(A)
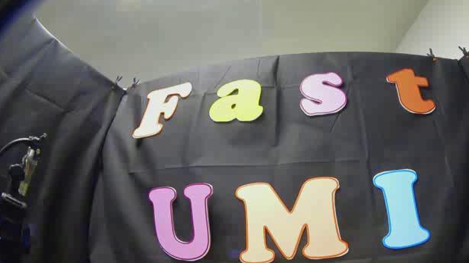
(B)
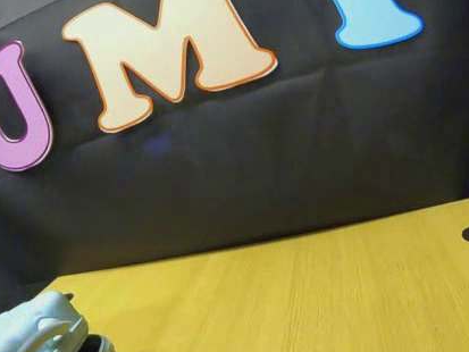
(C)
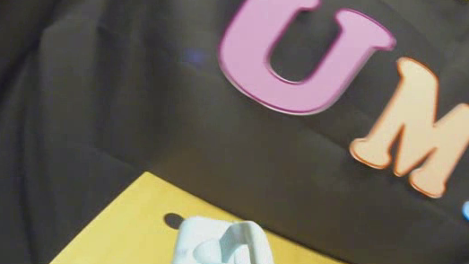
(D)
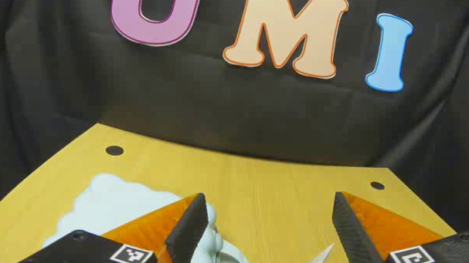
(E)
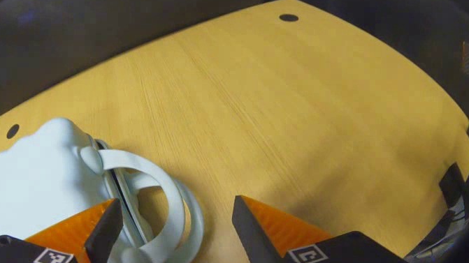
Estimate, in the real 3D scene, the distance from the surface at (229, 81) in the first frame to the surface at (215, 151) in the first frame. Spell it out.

Four hundred forty-one millimetres.

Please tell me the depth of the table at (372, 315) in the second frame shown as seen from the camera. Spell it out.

Four hundred twenty-two millimetres.

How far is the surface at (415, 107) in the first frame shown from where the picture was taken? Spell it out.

Eight hundred forty-two millimetres.

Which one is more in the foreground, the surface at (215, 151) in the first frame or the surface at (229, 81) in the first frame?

The surface at (215, 151) in the first frame.

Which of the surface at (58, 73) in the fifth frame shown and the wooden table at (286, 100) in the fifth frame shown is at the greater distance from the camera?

The surface at (58, 73) in the fifth frame shown.

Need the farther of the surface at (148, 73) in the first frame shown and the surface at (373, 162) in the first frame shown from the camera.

The surface at (148, 73) in the first frame shown.

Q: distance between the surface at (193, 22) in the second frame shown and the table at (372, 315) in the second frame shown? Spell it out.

Six hundred thirty-nine millimetres.

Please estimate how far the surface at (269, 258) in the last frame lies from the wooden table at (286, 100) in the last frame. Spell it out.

Three hundred nineteen millimetres.

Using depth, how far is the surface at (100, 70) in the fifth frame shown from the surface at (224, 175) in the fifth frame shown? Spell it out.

Four hundred fifty-one millimetres.

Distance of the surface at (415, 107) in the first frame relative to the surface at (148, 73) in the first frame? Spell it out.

Three thousand four hundred fifty-five millimetres.

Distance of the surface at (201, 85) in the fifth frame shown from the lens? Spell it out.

Four hundred thirteen millimetres.

